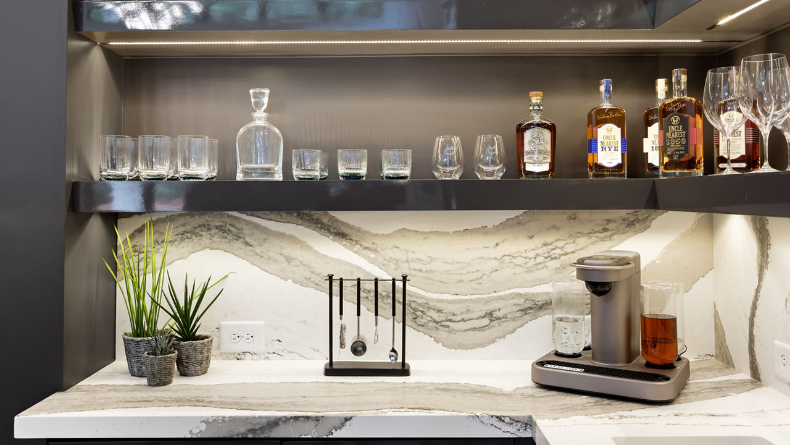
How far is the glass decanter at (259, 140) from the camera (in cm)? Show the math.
Endpoints: (260, 88), (259, 180)
Physical span: about 26.6 cm
Apparent span = sqrt((260 - 259)^2 + (180 - 88)^2) = 92 px
Focal length: about 610 px
Depth = focal length * physical span / apparent span = 610 * 26.6 / 92 = 176.4 cm
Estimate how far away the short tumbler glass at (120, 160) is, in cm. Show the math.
Endpoints: (117, 134), (117, 180)
Physical span: about 12.4 cm
Apparent span = 180 - 134 = 46 px
Depth = focal length * physical span / apparent span = 610 * 12.4 / 46 = 164.4 cm
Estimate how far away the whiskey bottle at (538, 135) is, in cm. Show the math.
Endpoints: (535, 91), (535, 178)
Physical span: about 24.7 cm
Apparent span = 178 - 91 = 87 px
Depth = focal length * physical span / apparent span = 610 * 24.7 / 87 = 173.2 cm
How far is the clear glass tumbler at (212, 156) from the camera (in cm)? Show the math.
Endpoints: (213, 138), (211, 180)
Physical span: about 11.9 cm
Apparent span = sqrt((213 - 211)^2 + (180 - 138)^2) = 42 px
Depth = focal length * physical span / apparent span = 610 * 11.9 / 42 = 172.8 cm
